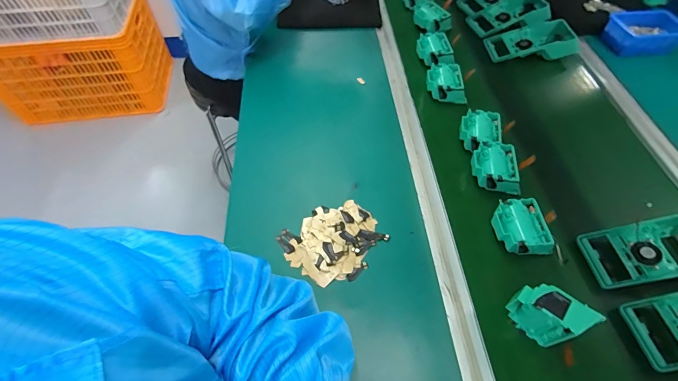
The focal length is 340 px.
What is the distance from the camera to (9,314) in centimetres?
17.1

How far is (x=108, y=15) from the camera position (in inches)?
52.55

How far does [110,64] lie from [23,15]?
0.289 m

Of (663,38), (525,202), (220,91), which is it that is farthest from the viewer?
(220,91)

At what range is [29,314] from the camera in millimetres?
177

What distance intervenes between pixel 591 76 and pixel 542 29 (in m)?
0.155

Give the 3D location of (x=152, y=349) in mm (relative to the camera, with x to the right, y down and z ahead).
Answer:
(-128, 109, 233)

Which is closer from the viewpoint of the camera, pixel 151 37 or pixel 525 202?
pixel 525 202

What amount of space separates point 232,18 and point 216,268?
0.489m

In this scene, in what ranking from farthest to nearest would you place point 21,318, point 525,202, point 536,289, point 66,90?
1. point 66,90
2. point 525,202
3. point 536,289
4. point 21,318

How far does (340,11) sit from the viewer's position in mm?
862

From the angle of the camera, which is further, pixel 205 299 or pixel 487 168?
pixel 487 168

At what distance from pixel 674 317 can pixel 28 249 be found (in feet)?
2.159

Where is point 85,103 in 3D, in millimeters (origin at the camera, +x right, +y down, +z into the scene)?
(-1164, -399, 1567)

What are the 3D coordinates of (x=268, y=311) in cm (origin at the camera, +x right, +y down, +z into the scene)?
(-6.9, 11.9, 33.5)

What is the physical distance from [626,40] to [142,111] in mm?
1819

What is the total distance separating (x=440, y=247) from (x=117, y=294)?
40.2cm

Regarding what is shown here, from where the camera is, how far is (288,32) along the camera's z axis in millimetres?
815

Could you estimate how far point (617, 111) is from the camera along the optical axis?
70.4 cm

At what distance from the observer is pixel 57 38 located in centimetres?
132.6

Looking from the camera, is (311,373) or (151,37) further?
(151,37)

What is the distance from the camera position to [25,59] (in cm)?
137.6

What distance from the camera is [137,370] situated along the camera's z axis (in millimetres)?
222
